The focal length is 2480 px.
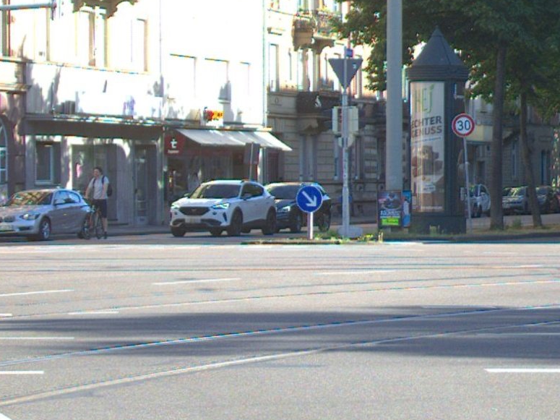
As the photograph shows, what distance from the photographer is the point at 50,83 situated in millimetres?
76796

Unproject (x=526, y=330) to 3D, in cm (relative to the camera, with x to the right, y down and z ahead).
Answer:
(205, 99, 2057)

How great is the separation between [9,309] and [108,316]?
1.61 m

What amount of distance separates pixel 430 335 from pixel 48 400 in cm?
561

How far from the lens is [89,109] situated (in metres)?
79.5

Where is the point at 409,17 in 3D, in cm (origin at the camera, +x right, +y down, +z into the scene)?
(322, -475, 6149)

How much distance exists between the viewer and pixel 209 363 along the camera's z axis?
17417mm

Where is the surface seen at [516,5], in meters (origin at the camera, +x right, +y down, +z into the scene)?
(6.53, -5.62, 68.21)

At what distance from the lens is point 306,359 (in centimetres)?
1761

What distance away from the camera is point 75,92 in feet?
258

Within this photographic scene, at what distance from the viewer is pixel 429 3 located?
68.5 m

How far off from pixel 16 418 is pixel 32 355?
165 inches

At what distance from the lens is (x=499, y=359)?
698 inches

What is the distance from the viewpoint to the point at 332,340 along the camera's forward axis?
19.5 m

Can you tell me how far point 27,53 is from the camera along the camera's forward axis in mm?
75788
